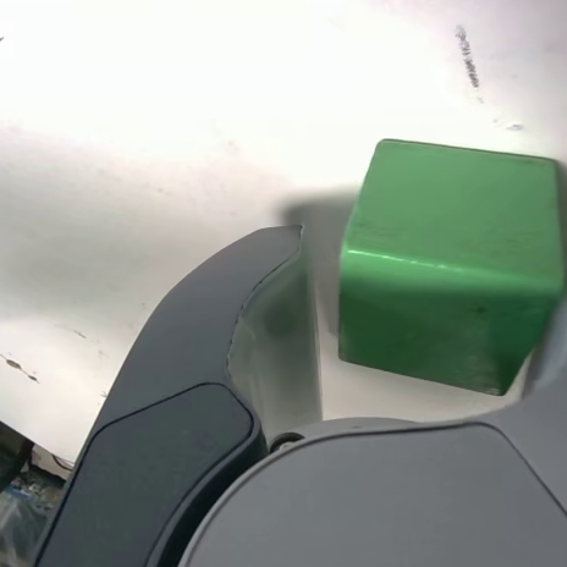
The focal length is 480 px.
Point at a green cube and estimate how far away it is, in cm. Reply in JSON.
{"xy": [451, 270], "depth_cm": 8.8}
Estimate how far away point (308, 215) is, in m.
0.141
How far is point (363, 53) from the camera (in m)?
0.102
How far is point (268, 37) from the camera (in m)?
0.106
